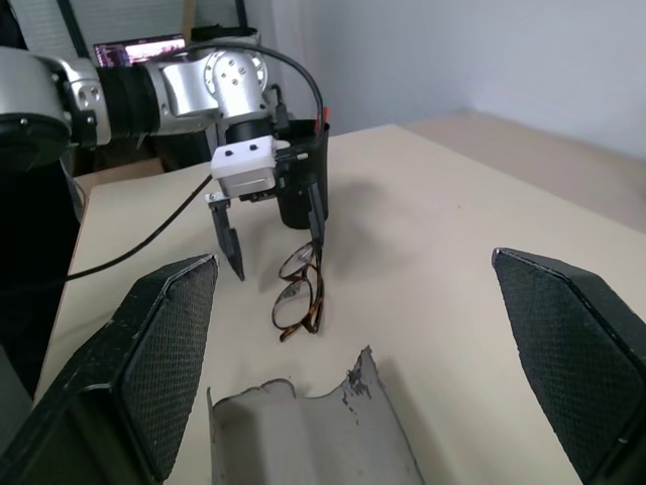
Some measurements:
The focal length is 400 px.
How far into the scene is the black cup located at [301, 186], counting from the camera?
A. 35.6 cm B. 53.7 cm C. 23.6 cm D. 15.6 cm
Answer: A. 35.6 cm
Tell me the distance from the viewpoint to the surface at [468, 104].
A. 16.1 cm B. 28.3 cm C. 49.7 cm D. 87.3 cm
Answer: D. 87.3 cm
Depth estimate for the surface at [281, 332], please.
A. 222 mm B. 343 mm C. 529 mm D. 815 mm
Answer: B. 343 mm
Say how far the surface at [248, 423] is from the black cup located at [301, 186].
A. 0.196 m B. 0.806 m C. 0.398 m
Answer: A. 0.196 m
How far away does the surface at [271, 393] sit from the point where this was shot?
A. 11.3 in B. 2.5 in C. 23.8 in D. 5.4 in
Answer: A. 11.3 in
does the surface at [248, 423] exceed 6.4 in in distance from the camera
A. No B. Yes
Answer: B. Yes
